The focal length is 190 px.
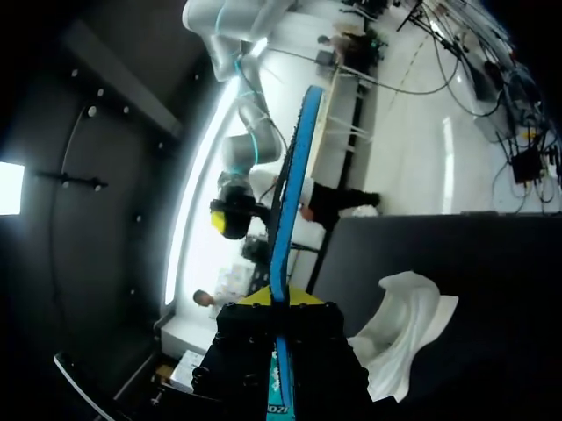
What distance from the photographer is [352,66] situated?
8.572 feet

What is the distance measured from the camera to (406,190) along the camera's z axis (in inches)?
55.47

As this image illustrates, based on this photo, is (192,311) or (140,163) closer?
(140,163)

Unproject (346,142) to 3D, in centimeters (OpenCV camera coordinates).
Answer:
(118.8, -133.3, 308.4)

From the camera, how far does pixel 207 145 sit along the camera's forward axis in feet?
9.047

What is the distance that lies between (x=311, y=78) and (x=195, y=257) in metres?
4.239

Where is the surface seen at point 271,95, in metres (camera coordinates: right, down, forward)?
(-0.195, -2.342, 3.079)

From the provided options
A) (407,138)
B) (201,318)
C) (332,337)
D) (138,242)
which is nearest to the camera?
(332,337)

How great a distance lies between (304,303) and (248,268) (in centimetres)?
290.9

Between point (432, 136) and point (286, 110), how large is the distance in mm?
2640

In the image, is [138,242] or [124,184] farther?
[138,242]

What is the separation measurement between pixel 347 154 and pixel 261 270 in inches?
97.14

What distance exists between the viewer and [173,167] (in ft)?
9.243

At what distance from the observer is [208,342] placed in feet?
8.761

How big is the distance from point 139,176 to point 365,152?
11.967 ft

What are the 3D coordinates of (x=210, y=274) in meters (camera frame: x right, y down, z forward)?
(-1.286, 1.081, 3.049)

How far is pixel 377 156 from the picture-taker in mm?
2158

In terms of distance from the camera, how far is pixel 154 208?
2787 mm

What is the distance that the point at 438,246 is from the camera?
0.733 ft

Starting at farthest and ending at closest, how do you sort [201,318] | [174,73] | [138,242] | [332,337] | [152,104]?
[201,318]
[138,242]
[174,73]
[152,104]
[332,337]

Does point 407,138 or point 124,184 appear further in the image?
point 124,184

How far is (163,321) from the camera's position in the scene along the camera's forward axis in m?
2.699

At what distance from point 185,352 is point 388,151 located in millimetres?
4601
